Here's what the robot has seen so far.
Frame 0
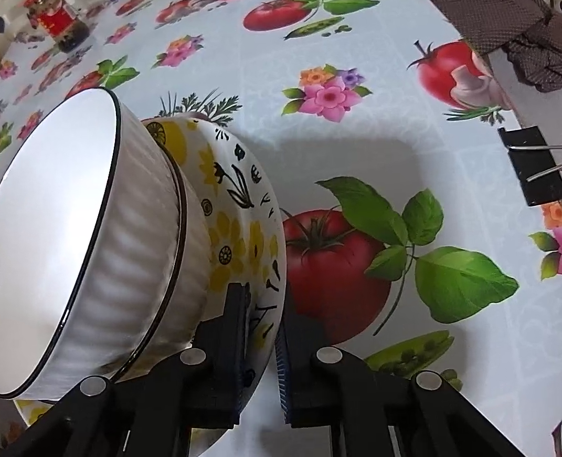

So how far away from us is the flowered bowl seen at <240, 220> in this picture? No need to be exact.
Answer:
13 centimetres
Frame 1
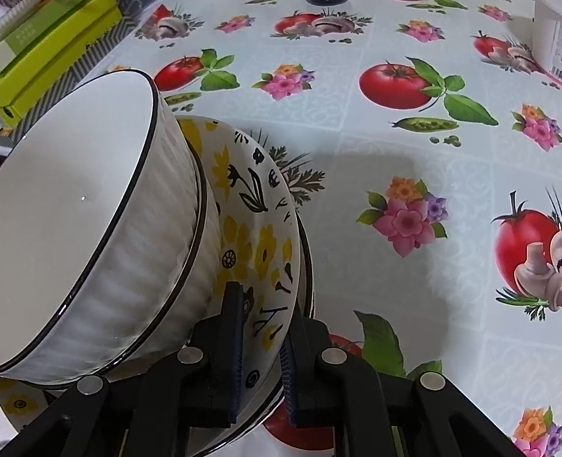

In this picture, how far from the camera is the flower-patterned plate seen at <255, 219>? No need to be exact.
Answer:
12 centimetres
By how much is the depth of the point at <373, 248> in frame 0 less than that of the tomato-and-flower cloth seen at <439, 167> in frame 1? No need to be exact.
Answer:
6 centimetres
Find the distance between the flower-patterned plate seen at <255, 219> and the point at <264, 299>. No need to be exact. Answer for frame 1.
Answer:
3 centimetres
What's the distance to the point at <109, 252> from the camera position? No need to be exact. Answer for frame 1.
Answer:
7 centimetres
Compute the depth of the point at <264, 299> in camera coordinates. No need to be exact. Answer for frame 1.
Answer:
11 centimetres
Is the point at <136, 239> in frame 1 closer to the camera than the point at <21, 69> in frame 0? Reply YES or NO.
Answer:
YES
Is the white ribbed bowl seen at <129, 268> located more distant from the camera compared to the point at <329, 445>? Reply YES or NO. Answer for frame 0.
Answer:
NO
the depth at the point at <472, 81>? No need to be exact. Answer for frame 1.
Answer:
25 centimetres
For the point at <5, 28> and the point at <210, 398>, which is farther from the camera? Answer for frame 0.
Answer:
the point at <5, 28>
